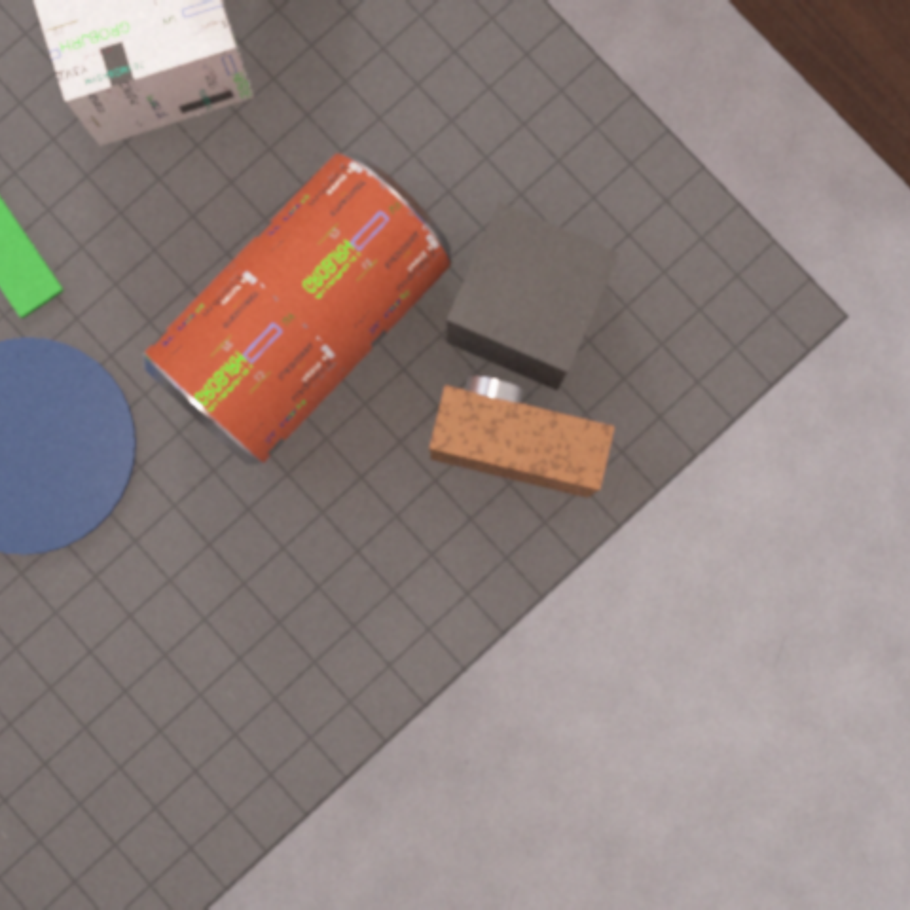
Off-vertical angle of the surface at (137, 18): 90°
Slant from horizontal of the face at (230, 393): 18°
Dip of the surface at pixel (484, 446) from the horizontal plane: 0°
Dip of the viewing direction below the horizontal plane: 84°
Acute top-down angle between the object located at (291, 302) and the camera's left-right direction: 47°
